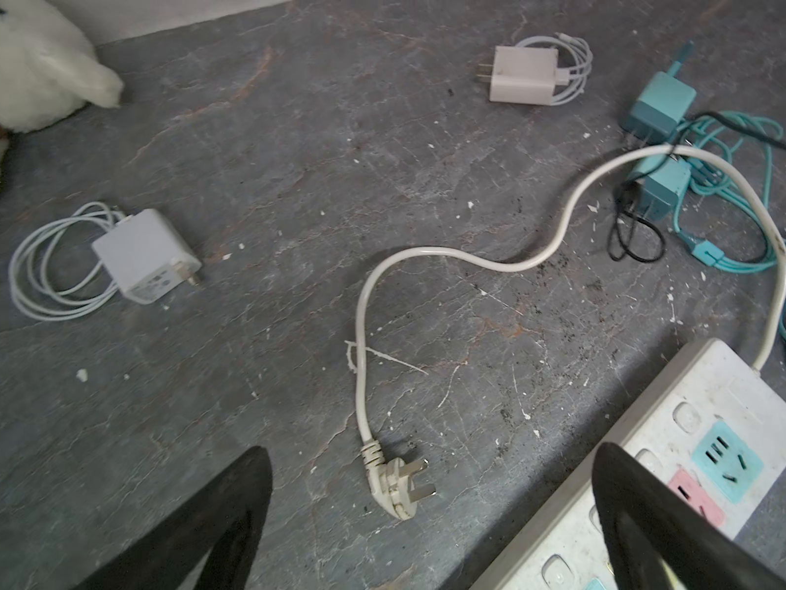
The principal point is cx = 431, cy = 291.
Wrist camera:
Query: If the gripper's fingertips are the origin and the axes are the camera's (x right, y down, z forward), what are the plug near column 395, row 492's coordinates in mm?
Result: (-23, 74, 111)
Query: From the gripper's fingertips, what is the position of the white power strip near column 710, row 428, in mm? Axes: x right, y down, z forward.
Result: (183, 42, 124)
Query: Can you work out the 3D position of the white adapter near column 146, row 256 relative to the camera? Please use x right, y down, z forward and give the numbers in mm.
Result: (-218, -15, 251)
